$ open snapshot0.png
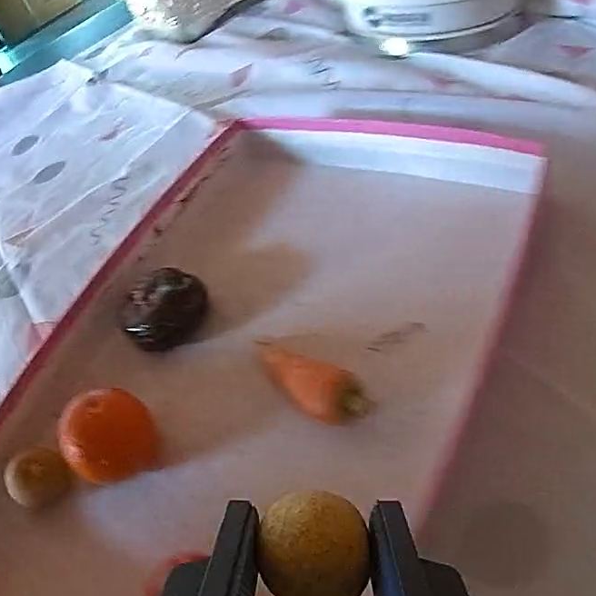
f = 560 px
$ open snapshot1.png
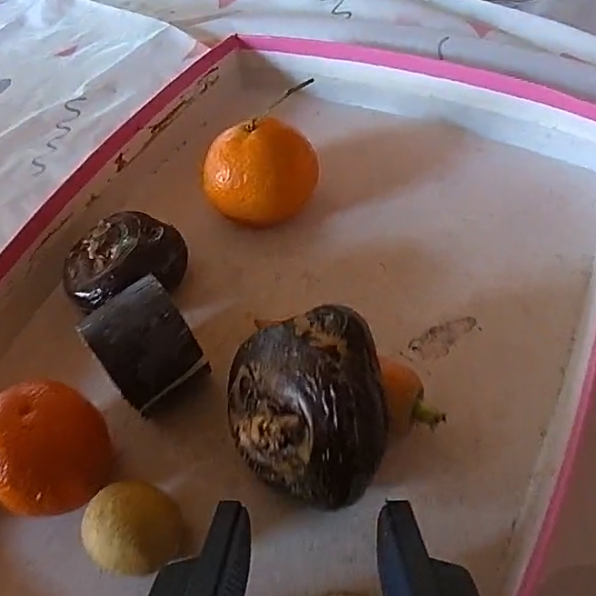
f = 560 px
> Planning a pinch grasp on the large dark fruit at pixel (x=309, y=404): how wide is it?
1.5 inches
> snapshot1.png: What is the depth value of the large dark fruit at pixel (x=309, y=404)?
4.8 inches
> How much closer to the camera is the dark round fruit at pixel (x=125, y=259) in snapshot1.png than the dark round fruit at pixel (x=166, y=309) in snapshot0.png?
2.9 inches
